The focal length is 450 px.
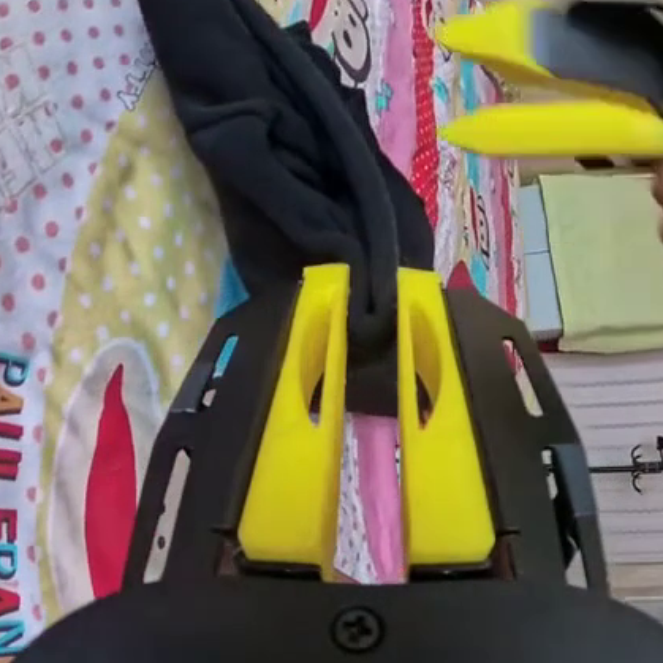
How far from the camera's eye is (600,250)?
81.37 inches

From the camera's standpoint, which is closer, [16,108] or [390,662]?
[390,662]

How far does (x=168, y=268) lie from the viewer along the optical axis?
0.949ft

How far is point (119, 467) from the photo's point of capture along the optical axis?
249mm

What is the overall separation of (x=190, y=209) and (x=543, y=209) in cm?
234.1

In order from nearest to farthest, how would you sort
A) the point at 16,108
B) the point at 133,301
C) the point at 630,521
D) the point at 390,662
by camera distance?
the point at 390,662
the point at 16,108
the point at 133,301
the point at 630,521

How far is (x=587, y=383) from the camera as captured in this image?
251.0 cm

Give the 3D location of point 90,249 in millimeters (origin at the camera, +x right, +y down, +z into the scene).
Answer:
(-144, -46, 242)

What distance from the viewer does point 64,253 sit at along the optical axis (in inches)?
8.98

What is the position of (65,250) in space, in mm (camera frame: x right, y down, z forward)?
(-153, -42, 229)

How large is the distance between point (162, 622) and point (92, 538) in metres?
0.224

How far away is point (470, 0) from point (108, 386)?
1.576 meters

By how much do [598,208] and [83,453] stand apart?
253.9 centimetres

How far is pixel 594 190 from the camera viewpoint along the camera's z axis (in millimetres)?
2091

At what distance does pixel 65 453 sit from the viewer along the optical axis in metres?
0.222

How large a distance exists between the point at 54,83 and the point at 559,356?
2.913 m

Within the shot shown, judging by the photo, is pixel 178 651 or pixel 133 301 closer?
pixel 178 651

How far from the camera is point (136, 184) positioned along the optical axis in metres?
0.267

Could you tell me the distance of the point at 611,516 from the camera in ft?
7.687

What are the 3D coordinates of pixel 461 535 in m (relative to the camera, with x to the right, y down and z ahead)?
(0.020, 0.033, 0.066)

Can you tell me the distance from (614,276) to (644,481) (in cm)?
133.7

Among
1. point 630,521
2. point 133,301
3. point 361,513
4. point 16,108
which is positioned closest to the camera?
point 16,108
